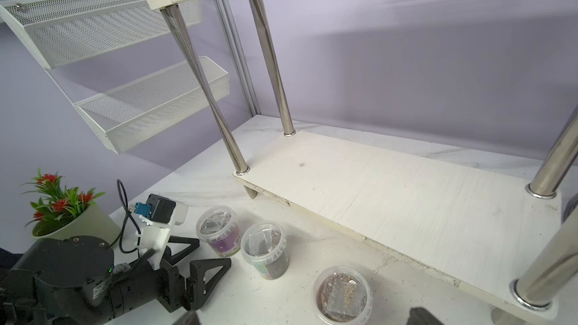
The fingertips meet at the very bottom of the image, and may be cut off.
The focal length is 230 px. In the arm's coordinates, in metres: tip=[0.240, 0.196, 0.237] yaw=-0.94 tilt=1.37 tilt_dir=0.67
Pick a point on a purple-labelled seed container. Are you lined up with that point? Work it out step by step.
Purple-labelled seed container: at (217, 227)
Where the gripper would land, going straight down: below the picture
Offset right in the picture ≈ -0.178 m
Offset up in the picture ≈ 0.222 m
Picture right, in the arm's axes = (cos(yaw), sin(yaw)) = (cos(-0.94), sin(-0.94)) = (0.590, -0.808)
Picture up, in the arm's axes = (-sin(yaw), cos(yaw)) = (0.808, 0.590)
Move = offset right × picture right + offset up × picture up = -0.178 × (0.590, -0.808) + 0.222 × (0.808, 0.590) = (0.074, 0.275) m
Goal = tip + move = (0.240, 0.196) + (0.074, 0.275) = (0.314, 0.471) m
Length of the move = √(0.074² + 0.275²) = 0.285 m
Lined up (within 0.02 m)? 0.285 ≥ 0.02, so no
